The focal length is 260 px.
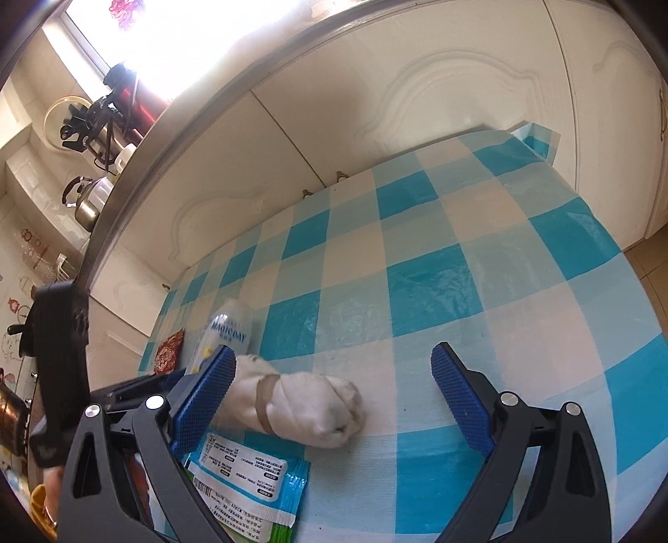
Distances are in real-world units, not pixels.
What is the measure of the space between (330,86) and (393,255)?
20.3 cm

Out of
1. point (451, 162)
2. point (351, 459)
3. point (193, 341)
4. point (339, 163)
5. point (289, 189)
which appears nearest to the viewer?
point (351, 459)

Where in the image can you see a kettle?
(89, 201)

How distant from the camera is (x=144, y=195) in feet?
1.039

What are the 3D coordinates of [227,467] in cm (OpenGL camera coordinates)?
(-7.4, -12.9, -12.7)

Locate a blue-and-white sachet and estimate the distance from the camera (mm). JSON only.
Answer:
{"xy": [250, 480], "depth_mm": 114}

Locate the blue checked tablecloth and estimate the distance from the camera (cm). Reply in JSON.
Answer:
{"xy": [480, 272], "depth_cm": 14.0}

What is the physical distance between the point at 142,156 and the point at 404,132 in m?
0.345

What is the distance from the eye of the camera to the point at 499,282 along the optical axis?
12.8 cm

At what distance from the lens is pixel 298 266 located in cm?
24.4

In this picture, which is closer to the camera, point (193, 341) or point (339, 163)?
point (193, 341)

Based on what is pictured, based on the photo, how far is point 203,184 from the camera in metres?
0.318

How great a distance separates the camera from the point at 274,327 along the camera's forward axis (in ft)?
0.687

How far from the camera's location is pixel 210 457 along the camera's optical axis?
13.9 cm

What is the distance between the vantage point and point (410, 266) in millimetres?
174

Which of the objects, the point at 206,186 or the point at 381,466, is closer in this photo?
the point at 381,466

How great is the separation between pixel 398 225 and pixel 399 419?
14.9 cm

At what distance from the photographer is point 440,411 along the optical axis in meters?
0.106

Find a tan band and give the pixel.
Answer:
[264,403]

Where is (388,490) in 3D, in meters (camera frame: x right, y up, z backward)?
(0.026, -0.103, -0.091)

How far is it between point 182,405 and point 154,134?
0.328 metres
